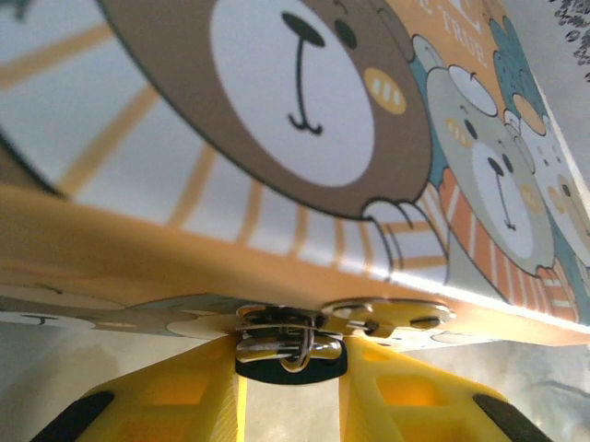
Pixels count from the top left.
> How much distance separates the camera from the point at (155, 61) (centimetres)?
3.8 cm
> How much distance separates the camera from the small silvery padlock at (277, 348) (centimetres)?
7.7 cm
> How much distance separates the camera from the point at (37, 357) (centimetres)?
8.1 cm
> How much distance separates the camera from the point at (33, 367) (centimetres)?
8.0 cm
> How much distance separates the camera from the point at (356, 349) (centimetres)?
8.2 cm
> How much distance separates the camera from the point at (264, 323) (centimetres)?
7.5 cm
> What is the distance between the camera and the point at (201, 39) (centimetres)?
4.2 cm
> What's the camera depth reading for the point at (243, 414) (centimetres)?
8.8 cm
